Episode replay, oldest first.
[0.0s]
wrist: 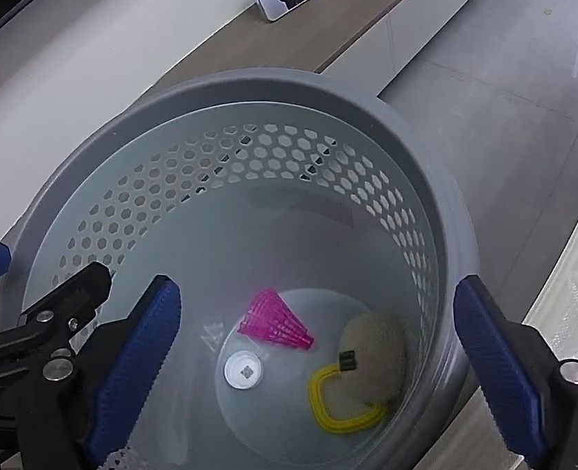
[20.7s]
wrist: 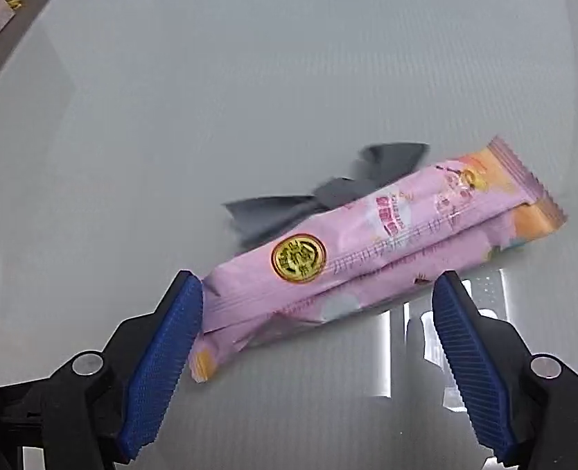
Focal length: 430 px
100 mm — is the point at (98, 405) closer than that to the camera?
Yes.

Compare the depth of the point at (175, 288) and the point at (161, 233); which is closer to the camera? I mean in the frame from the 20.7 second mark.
The point at (175, 288).

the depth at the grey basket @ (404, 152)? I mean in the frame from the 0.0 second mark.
Roughly 191 mm.

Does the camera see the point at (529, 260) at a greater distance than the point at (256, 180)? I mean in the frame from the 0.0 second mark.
Yes.

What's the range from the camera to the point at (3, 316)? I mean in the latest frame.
Roughly 134 mm.

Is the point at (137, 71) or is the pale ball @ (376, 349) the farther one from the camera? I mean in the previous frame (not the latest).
The point at (137, 71).

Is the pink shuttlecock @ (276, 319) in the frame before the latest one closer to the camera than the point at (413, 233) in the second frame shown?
No.

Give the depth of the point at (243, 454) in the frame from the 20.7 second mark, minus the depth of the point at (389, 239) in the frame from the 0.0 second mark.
-161 mm.

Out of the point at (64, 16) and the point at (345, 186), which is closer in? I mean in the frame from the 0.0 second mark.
The point at (345, 186).

